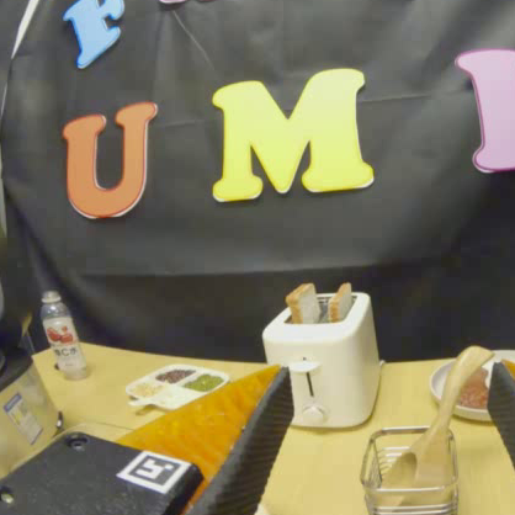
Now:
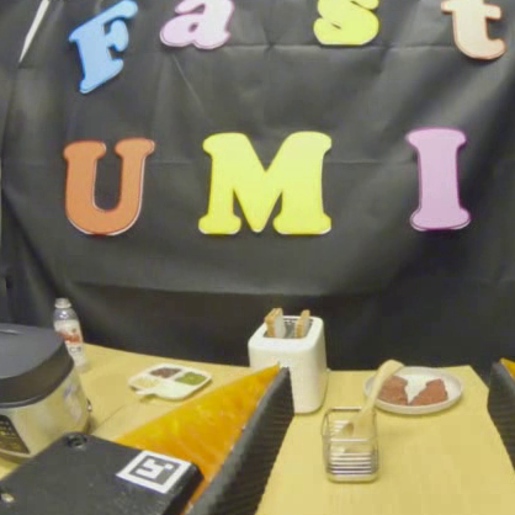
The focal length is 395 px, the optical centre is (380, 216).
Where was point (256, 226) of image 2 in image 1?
[282, 185]
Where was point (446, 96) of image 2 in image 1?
[495, 18]
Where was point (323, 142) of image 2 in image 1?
[354, 78]
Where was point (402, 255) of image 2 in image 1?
[465, 206]
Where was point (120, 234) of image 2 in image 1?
[125, 214]
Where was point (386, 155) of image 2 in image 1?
[433, 87]
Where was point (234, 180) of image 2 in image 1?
[251, 134]
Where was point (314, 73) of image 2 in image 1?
[335, 7]
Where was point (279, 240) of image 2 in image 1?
[311, 201]
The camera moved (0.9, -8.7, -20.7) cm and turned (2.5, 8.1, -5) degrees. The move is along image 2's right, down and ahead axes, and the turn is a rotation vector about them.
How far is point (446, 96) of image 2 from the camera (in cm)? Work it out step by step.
Same point in image 1: (495, 18)
Lens distortion: too large to triangulate
Estimated depth ≈ 103.7 cm
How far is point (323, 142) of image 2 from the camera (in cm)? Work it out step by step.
Same point in image 1: (354, 78)
Lens distortion: too large to triangulate
Estimated depth ≈ 101.4 cm
